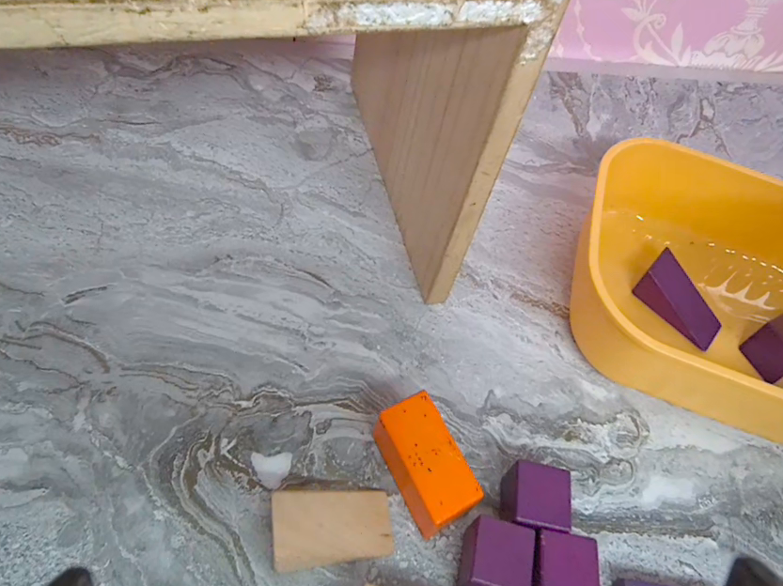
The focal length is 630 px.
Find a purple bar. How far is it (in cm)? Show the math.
Location: (536, 487)
Edges: (501, 491), (570, 499)
Size in the image = sqrt((570 - 501)^2 + (499 - 491)^2) = 69 px
Actual size: about 3.5 cm
Distance from the camera = focal length * actual size / size in the image = 630 * 3.5 / 69 = 32.0 cm
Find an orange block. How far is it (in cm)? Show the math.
Location: (423, 456)
Edges: (396, 481), (457, 446)
Size in the image = sqrt((457 - 396)^2 + (481 - 446)^2) = 70 px
Actual size: about 3.5 cm
Distance from the camera = focal length * actual size / size in the image = 630 * 3.5 / 70 = 31.5 cm
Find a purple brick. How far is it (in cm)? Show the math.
Location: (667, 292)
Edges: (648, 269), (719, 329)
Size in the image = sqrt((719 - 648)^2 + (329 - 269)^2) = 93 px
Actual size: about 6.4 cm
Distance from the camera = focal length * actual size / size in the image = 630 * 6.4 / 93 = 43.4 cm
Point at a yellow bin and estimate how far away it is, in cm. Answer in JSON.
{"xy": [768, 245], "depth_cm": 46.8}
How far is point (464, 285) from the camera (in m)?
0.423
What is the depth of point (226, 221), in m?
0.415
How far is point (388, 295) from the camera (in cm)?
40.6
